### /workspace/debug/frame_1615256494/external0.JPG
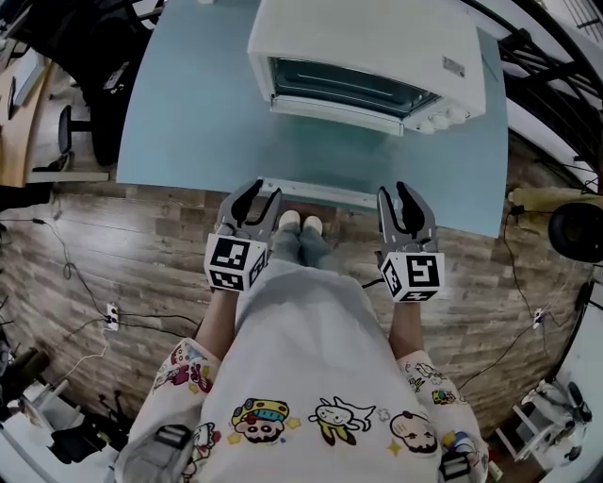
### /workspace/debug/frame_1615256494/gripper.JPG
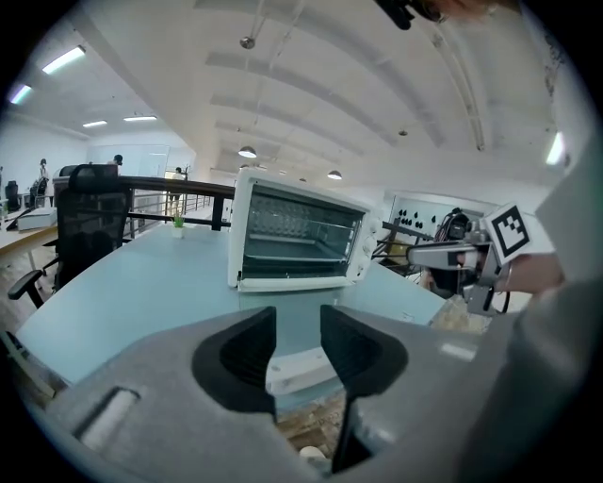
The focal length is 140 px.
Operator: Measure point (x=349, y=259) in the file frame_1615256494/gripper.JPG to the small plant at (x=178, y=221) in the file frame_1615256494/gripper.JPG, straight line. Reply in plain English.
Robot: It comes to 688 mm.
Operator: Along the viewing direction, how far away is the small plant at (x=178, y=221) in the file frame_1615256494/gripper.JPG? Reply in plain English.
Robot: 494 mm, roughly.
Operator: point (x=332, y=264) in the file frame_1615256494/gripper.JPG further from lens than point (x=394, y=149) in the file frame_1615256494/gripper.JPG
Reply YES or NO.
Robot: NO
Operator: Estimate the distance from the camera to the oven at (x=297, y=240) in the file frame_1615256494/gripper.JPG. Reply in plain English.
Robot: The camera is 572 mm from the oven at (x=297, y=240) in the file frame_1615256494/gripper.JPG.
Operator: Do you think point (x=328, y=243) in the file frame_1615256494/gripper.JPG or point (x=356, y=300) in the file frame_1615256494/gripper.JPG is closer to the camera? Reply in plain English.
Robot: Should be point (x=356, y=300) in the file frame_1615256494/gripper.JPG.
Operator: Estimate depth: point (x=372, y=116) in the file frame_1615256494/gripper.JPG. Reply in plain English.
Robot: 2750 mm or so.
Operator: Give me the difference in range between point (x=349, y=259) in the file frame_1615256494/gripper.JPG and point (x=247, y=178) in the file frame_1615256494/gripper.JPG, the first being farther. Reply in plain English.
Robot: It's 191 mm deeper.
